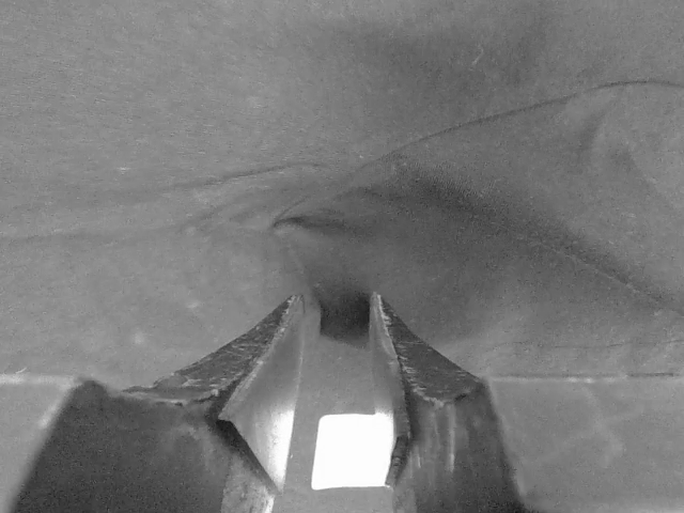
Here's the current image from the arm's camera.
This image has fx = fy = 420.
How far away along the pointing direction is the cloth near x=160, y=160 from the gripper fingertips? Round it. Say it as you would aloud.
three centimetres
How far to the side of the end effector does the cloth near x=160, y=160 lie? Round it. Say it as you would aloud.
left: six centimetres
